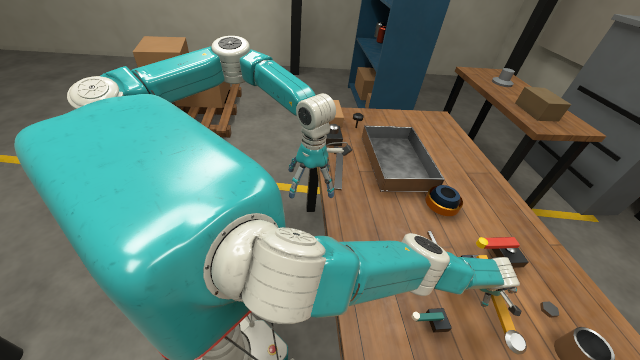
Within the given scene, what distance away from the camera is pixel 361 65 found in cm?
402.5

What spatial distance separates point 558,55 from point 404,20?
8.943ft

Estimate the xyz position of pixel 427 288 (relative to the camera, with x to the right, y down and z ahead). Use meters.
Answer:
(0.202, 0.204, 0.529)

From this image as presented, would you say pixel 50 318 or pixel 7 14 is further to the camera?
pixel 7 14

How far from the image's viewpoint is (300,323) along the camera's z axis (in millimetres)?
1663

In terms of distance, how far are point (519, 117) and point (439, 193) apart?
4.707 feet

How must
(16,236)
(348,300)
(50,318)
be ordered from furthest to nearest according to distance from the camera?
(16,236)
(50,318)
(348,300)

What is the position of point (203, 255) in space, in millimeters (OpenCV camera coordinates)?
(-140, 91, 338)

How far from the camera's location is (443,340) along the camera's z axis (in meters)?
0.823

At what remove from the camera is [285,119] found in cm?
339.2

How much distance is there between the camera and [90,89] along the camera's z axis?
21.85 inches

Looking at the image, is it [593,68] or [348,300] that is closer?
[348,300]

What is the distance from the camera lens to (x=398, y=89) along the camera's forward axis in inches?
119.29

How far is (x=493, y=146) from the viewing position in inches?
132.04

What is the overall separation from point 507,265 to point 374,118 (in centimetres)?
126.2

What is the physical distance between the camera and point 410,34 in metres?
2.666

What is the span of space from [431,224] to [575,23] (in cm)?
413.0

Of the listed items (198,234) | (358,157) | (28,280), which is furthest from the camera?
(28,280)

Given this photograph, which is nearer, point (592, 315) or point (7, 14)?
point (592, 315)

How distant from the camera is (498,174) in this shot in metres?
1.457

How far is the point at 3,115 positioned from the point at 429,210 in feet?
13.896

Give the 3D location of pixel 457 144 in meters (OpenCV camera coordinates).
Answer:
(0.801, -0.207, 1.641)

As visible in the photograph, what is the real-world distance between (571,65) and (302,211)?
400.6cm
